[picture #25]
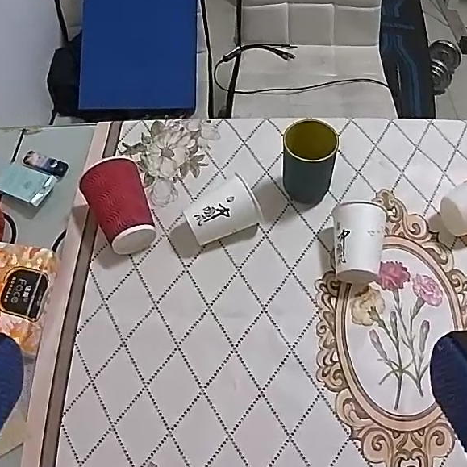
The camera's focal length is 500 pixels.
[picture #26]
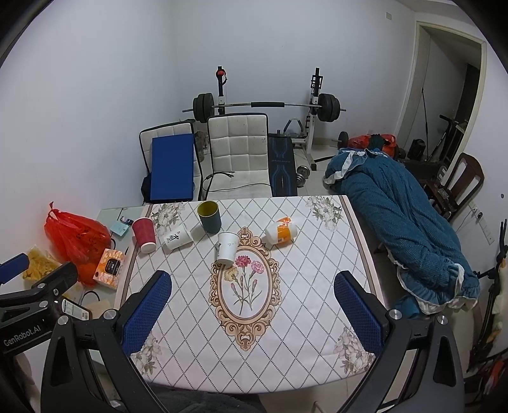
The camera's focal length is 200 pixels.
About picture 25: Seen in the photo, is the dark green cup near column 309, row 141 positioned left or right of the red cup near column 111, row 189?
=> right
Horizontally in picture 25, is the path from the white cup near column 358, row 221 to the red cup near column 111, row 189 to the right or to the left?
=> left
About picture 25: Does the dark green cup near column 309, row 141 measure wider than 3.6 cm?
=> yep
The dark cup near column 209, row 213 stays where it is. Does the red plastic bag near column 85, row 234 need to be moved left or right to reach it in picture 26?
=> right
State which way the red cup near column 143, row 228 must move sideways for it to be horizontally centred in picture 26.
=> right
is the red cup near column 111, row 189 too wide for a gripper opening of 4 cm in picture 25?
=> yep
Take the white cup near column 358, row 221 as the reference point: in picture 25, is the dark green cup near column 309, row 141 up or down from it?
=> up
